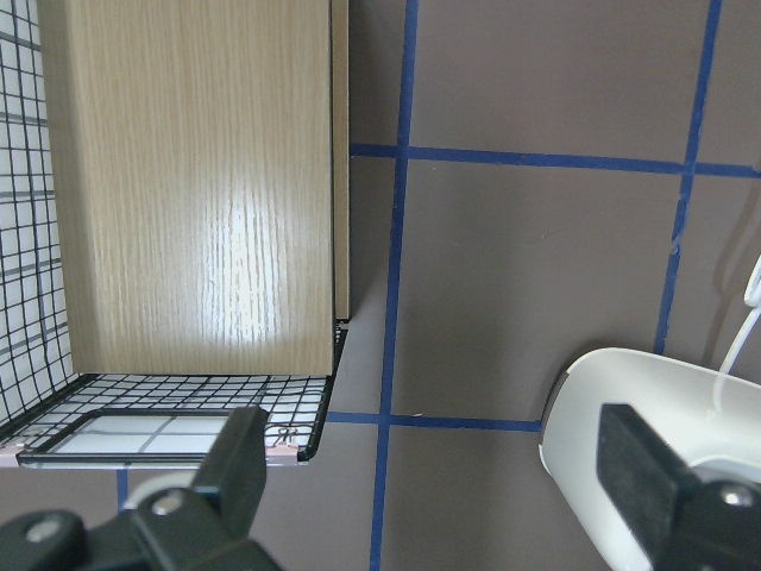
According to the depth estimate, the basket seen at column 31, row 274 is 35.6 cm from the camera.
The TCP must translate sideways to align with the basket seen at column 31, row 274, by 24.6 cm to the left.
